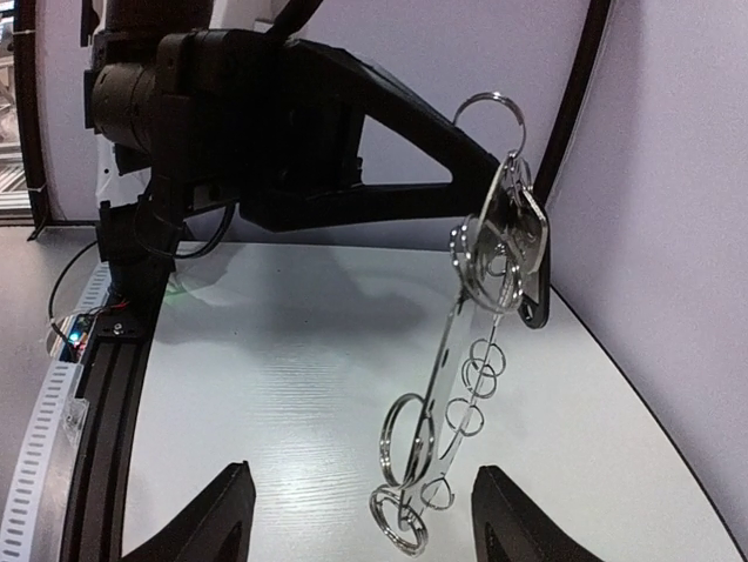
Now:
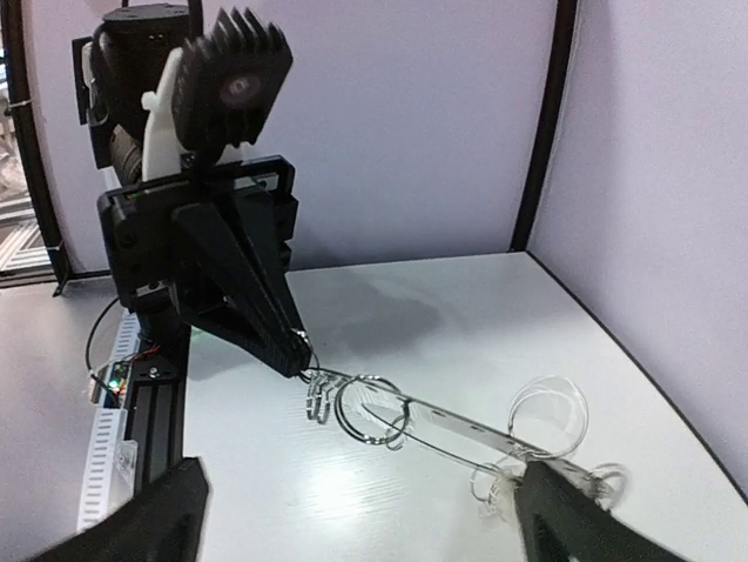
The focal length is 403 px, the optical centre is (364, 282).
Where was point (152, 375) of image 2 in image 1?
[115, 332]
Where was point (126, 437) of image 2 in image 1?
[77, 395]
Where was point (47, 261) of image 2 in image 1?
[27, 205]
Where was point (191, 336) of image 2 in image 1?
[165, 297]
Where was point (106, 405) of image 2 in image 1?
[62, 357]
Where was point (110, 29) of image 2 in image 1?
moved
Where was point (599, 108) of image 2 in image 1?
[618, 118]
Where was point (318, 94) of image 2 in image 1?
hidden
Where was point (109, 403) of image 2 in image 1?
[66, 356]
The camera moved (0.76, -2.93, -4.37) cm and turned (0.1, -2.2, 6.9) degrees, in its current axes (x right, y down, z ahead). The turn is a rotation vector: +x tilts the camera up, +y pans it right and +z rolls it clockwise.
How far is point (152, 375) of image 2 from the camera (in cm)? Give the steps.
Same point in image 1: (115, 332)
Lens distortion: too large to triangulate
Depth ≈ 49.5 cm
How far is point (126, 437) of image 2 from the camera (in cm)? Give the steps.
Same point in image 1: (77, 395)
Lens distortion: too large to triangulate
Depth ≈ 41.4 cm
